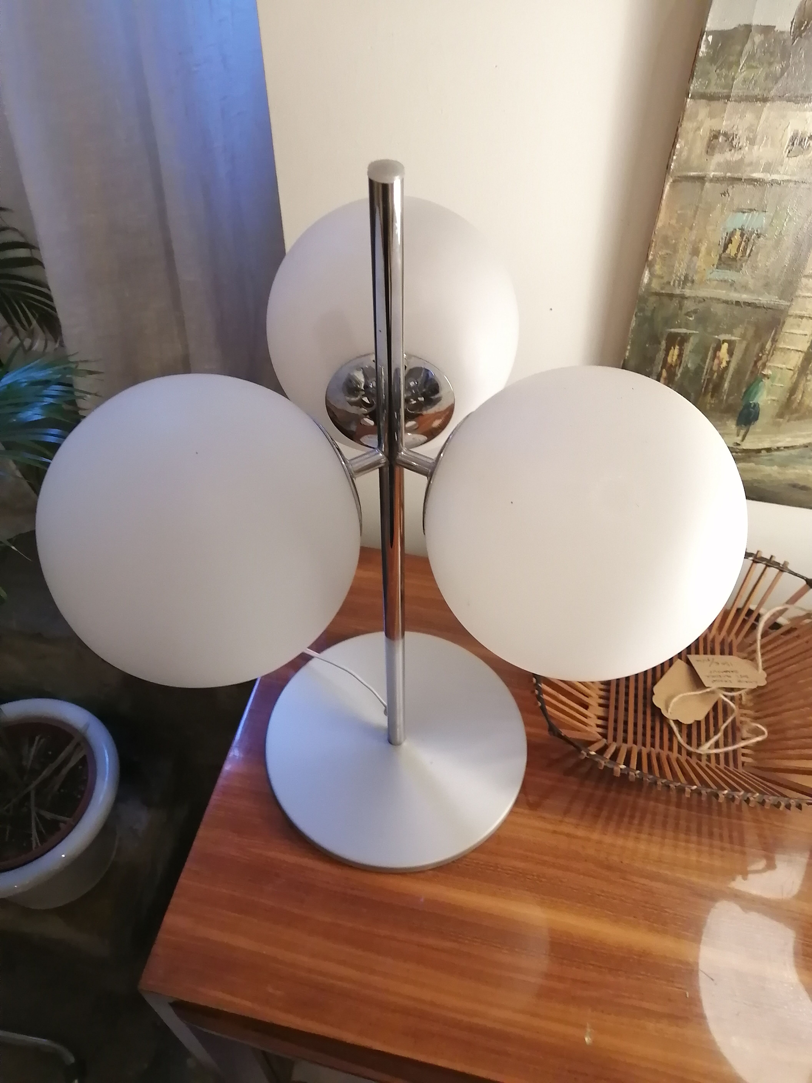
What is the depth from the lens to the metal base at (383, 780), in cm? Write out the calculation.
Opposite edges: (265, 751), (526, 751)
True size parallel to the image plane ≈ 25.6 cm
Apparent size = 526 - 265 = 261 px
Focal length ≈ 840 px
Depth = focal length * true size / apparent size = 840 * 25.6 / 261 = 82.4 cm
